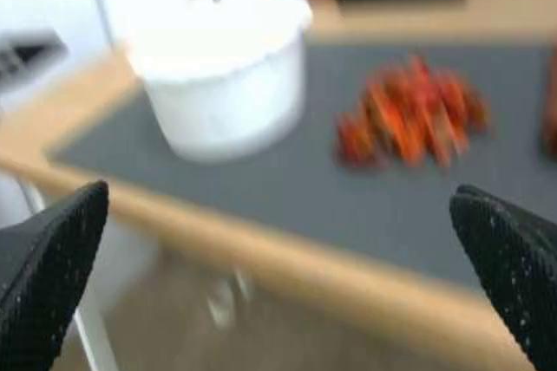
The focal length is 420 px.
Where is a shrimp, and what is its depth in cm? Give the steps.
Position in the image: (410, 113)
Opposite edges: (348, 112), (487, 110)
Size in pixels = sqrt((487 - 348)^2 + (112 - 110)^2) = 139 px
Actual size: about 14.5 cm
Distance = focal length * actual size / size in pixels = 420 * 14.5 / 139 = 43.8 cm
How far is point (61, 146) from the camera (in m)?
0.626
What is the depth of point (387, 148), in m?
0.432
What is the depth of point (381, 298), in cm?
29.6
